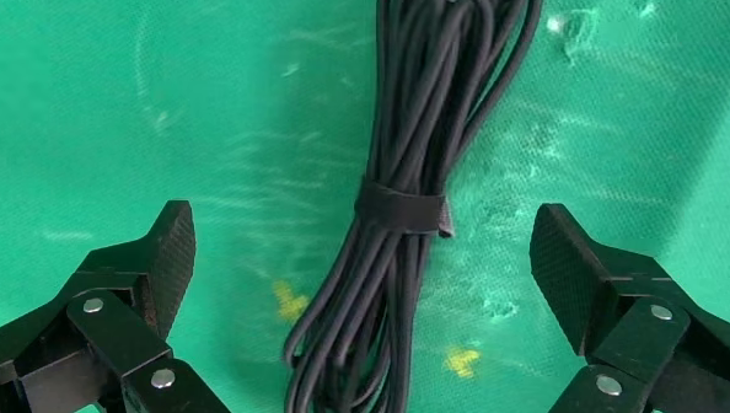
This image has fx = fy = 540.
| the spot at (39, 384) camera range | 9.5 centimeters. |
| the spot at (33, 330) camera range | 9.8 centimeters. |
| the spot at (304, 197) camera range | 18.2 centimeters. |
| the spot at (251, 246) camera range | 18.6 centimeters. |
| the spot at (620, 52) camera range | 16.9 centimeters. |
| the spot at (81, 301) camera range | 10.4 centimeters. |
